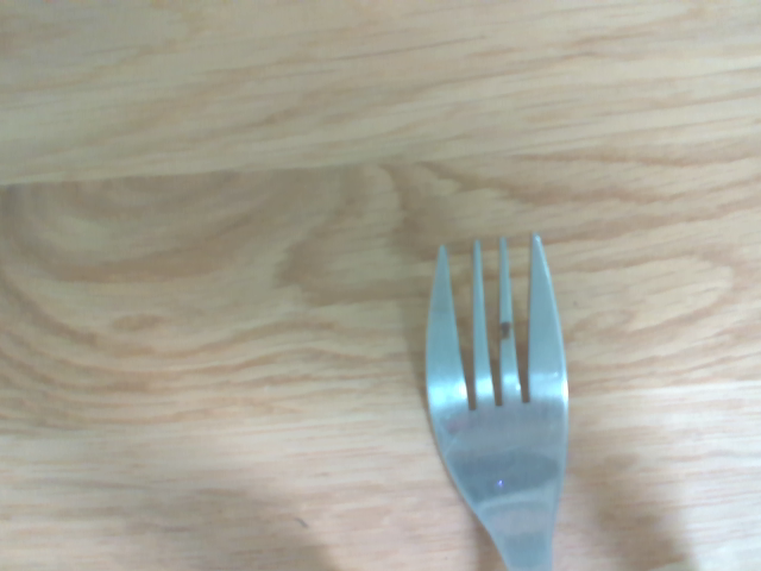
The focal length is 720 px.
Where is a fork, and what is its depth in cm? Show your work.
Pixel: (503, 451)
Edges: (429, 408), (567, 401)
Span in the image = √((567 − 429)² + (408 − 401)²) = 138 px
True span ≈ 2.7 cm
Distance = focal length × true span / span in the image = 720 × 2.7 / 138 = 14.1 cm
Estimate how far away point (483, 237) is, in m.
0.146
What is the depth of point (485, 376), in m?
0.144
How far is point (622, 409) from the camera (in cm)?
14.6
